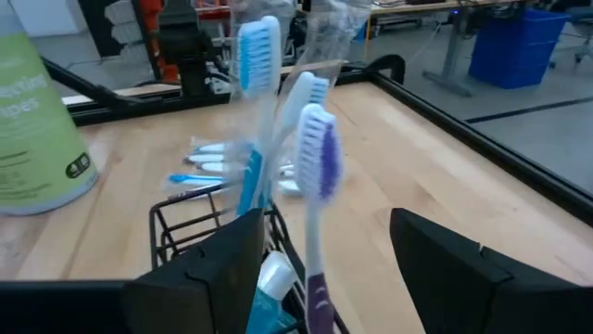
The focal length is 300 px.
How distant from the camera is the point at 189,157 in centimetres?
42.3

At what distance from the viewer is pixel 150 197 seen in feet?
1.183

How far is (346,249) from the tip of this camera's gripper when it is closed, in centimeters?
18.7

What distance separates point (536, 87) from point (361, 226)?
10.764 ft

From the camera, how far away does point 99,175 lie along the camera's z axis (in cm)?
40.2

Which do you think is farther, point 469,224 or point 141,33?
point 141,33

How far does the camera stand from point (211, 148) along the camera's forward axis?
0.438 metres

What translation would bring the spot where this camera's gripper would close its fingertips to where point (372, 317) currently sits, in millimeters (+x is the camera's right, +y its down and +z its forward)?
(47, 96, 119)

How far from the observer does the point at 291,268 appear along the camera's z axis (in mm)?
183

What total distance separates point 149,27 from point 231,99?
6.886 feet

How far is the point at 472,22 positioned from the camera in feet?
8.419

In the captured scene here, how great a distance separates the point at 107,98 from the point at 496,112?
2.629 metres

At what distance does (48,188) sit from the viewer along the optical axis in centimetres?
33.3

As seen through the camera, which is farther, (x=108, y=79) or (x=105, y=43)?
(x=105, y=43)

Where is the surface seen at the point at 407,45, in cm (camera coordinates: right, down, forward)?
(140.9, -157.5, 382.9)

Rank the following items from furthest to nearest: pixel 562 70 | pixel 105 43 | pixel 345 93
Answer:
pixel 105 43 → pixel 562 70 → pixel 345 93

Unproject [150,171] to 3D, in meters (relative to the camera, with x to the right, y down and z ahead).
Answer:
(-0.200, 0.003, 0.405)

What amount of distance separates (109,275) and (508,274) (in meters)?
0.309

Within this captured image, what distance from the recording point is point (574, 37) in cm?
310.3

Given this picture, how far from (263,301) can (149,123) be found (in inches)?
18.06

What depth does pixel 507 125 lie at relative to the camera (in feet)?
7.066

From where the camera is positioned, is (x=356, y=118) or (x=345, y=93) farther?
(x=345, y=93)

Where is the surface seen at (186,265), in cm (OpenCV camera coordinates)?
(-2.4, 2.1, 6.4)

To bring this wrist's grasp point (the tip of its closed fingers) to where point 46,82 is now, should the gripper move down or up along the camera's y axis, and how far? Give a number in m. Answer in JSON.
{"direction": "up", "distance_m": 0.111}

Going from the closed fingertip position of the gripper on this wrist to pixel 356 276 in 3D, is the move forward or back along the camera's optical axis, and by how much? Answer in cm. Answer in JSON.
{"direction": "forward", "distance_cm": 15.0}

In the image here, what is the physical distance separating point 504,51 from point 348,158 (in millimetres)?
2993

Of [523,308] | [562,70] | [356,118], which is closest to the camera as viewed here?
[523,308]
